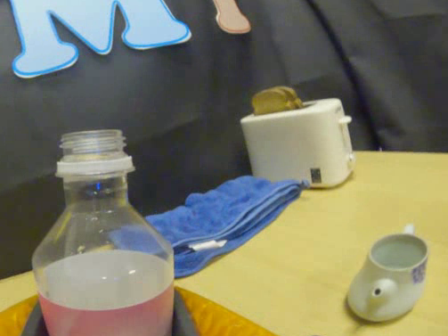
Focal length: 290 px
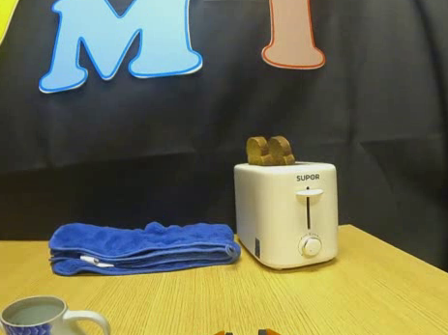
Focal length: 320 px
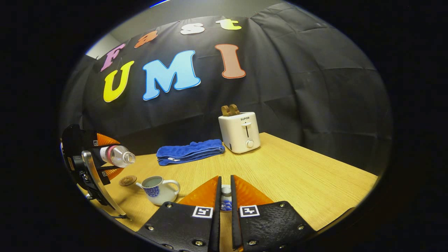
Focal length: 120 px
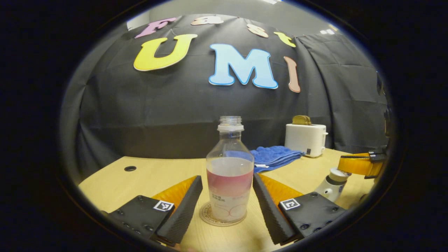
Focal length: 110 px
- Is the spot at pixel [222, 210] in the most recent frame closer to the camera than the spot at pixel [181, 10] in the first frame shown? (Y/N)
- Y.
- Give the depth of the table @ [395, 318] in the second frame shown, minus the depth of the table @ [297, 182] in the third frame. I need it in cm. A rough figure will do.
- 6 cm.
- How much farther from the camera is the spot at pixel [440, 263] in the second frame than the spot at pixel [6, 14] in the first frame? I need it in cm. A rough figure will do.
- 19 cm.
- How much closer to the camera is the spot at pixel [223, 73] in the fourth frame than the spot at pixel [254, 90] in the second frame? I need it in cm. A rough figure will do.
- 16 cm.
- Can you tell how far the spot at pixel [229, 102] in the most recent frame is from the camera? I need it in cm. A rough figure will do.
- Approx. 52 cm.
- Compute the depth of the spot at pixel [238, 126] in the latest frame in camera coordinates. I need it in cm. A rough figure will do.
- Approx. 14 cm.
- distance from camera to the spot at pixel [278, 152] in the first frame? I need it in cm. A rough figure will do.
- Approx. 64 cm.
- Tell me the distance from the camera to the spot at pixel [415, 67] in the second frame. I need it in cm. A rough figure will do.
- Approx. 60 cm.
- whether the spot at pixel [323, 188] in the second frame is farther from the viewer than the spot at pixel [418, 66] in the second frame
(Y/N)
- N.
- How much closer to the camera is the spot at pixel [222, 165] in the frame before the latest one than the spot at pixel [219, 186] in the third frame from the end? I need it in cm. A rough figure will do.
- 28 cm.
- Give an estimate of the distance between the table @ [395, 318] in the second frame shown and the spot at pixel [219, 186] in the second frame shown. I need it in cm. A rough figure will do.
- Approx. 46 cm.
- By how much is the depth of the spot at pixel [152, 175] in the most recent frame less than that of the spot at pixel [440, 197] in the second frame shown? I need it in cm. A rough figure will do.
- 23 cm.
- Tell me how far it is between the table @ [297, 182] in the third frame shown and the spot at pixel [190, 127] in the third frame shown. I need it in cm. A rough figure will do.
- Approx. 57 cm.
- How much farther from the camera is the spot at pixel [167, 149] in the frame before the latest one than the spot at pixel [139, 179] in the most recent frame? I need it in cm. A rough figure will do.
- 26 cm.
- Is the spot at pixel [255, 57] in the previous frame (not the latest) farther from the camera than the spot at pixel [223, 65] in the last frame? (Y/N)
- Y.
